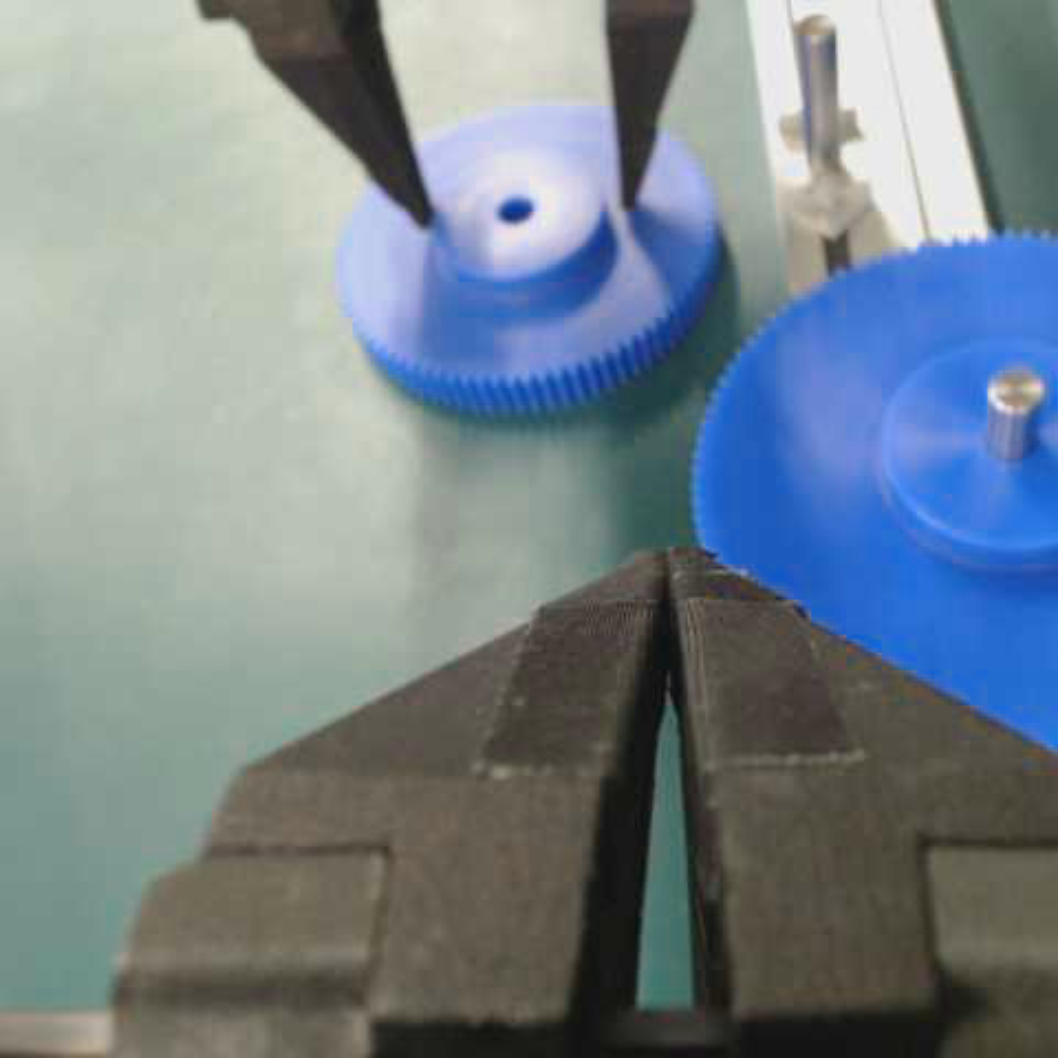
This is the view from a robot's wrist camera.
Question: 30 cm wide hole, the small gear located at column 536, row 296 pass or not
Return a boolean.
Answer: True

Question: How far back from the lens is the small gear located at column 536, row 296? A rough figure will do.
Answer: 42 cm.

